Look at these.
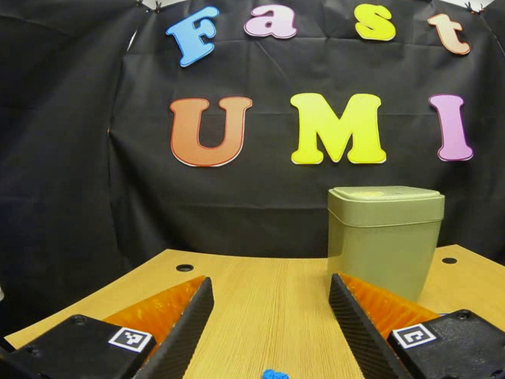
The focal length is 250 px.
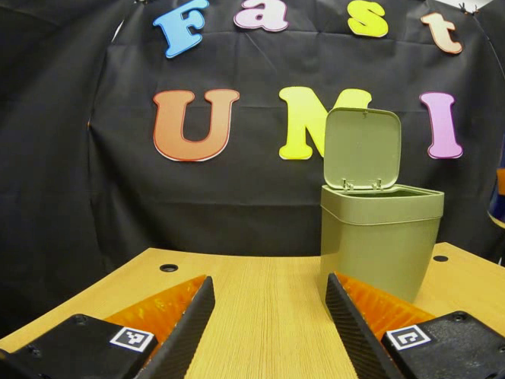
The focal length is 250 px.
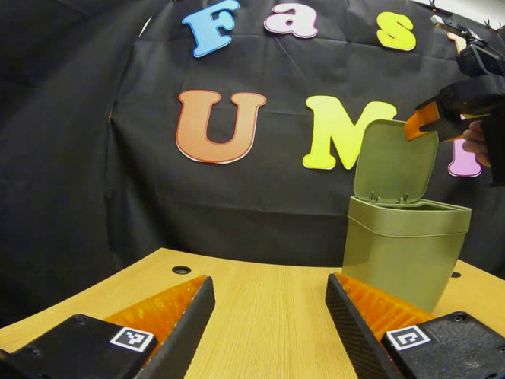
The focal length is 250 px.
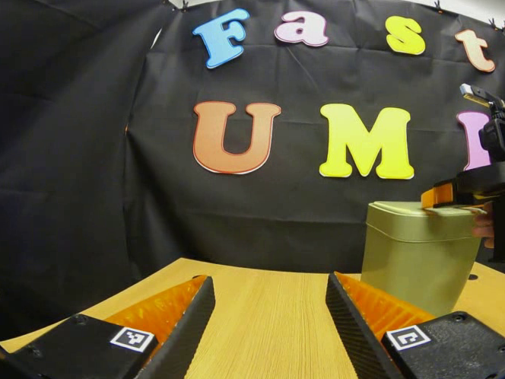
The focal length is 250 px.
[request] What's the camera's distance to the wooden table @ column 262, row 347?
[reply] approximately 30.7 cm
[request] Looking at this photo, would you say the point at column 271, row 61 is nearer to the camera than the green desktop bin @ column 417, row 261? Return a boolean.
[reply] false
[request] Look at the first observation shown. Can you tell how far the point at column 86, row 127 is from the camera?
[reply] approximately 69.4 cm
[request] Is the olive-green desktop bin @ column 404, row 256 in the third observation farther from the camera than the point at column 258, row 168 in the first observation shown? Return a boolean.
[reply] false
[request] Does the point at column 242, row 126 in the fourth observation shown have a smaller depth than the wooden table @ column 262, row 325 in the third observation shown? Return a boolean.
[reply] false
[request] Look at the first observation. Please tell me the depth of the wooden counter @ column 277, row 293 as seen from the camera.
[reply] approximately 48.4 cm
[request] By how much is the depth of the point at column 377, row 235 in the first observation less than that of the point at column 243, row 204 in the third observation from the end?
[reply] 46.4 cm
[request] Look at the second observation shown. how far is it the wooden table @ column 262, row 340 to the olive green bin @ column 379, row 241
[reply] approximately 25.0 cm
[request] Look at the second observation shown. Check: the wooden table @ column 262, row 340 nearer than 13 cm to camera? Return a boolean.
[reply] false
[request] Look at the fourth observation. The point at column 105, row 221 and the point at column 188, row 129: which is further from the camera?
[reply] the point at column 188, row 129
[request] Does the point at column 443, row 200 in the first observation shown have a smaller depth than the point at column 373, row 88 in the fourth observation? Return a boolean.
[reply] true
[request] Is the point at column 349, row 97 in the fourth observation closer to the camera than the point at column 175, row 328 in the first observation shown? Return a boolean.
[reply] false
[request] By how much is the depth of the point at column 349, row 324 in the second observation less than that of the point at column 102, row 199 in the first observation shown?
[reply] 66.6 cm
